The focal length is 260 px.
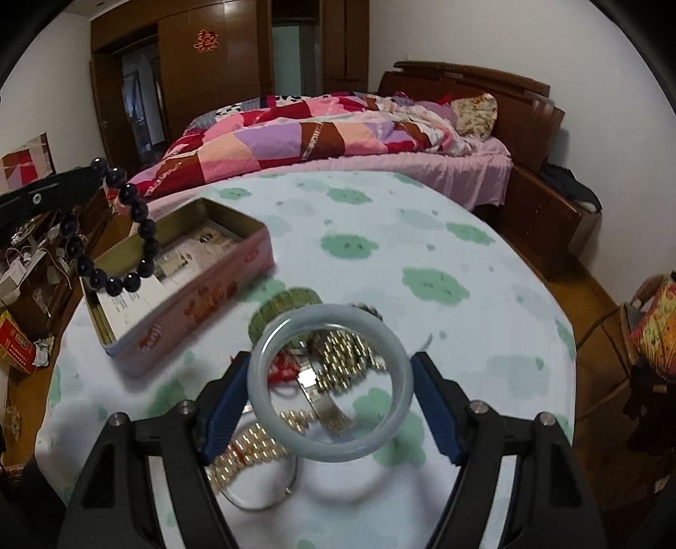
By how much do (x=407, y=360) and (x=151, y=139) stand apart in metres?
5.22

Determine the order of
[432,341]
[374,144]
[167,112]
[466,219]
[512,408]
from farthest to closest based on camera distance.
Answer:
1. [167,112]
2. [374,144]
3. [466,219]
4. [432,341]
5. [512,408]

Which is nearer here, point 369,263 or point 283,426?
point 283,426

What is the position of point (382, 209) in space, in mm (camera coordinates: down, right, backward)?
(-109, 73, -344)

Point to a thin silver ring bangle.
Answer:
(261, 498)

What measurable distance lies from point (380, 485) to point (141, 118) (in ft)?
16.61

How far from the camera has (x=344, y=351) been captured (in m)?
0.19

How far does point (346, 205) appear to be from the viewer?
356 millimetres

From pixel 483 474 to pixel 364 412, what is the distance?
130 mm

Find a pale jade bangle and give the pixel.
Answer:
(328, 447)

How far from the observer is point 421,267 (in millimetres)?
266

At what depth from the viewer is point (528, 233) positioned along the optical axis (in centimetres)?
114.3

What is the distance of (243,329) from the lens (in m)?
0.22

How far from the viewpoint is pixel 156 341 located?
0.18m

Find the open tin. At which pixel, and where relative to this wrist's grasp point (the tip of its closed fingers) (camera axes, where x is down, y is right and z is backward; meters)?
[185,270], offset (-0.057, -0.169, -0.139)

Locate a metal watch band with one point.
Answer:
(324, 406)

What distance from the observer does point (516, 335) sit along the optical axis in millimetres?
192

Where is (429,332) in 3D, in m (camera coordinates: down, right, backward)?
(0.038, 0.085, -0.210)

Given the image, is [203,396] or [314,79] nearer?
[203,396]

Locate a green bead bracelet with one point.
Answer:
(287,303)

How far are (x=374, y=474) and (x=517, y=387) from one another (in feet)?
0.43

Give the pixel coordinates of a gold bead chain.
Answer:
(347, 354)

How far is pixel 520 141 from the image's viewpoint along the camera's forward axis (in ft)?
3.45
